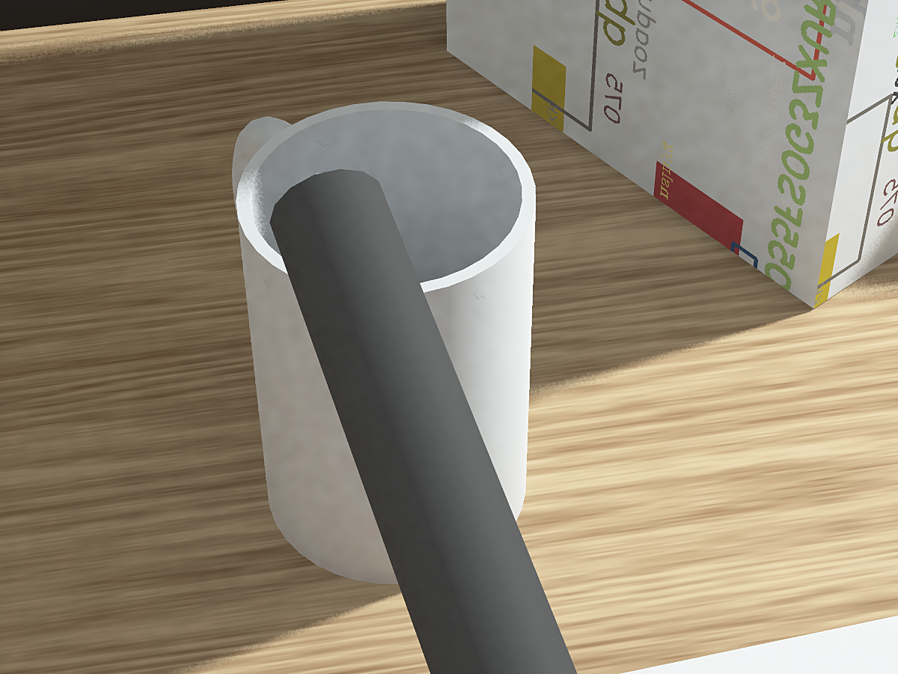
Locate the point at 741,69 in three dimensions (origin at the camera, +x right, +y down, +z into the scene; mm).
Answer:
(78, -71, 508)

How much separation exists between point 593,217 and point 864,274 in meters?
0.080

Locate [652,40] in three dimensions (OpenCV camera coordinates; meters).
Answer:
(0.057, -0.082, 0.533)

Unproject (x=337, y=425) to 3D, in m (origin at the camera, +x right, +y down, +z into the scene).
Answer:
(-0.025, 0.020, 0.428)

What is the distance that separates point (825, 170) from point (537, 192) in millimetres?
99

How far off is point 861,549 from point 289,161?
0.170 m

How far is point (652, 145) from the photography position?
555 mm

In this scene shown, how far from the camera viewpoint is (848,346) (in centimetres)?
52.3

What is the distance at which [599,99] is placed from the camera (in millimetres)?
565

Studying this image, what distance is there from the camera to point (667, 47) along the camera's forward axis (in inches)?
20.81

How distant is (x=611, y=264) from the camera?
546 mm

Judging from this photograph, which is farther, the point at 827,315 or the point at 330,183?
the point at 827,315

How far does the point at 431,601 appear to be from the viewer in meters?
0.301

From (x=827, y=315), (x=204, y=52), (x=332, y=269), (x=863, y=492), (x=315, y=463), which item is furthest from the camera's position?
(x=204, y=52)

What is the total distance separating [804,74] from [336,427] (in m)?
0.158

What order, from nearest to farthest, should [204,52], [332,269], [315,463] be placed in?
1. [332,269]
2. [315,463]
3. [204,52]

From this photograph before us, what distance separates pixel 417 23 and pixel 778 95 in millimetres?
166

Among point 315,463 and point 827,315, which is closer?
point 315,463

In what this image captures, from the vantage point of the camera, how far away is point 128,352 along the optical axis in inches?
20.56

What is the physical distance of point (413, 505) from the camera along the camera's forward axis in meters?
0.308

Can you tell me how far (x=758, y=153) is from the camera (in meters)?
0.519

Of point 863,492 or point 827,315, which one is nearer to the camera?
point 863,492

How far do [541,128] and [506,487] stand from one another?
6.47 inches
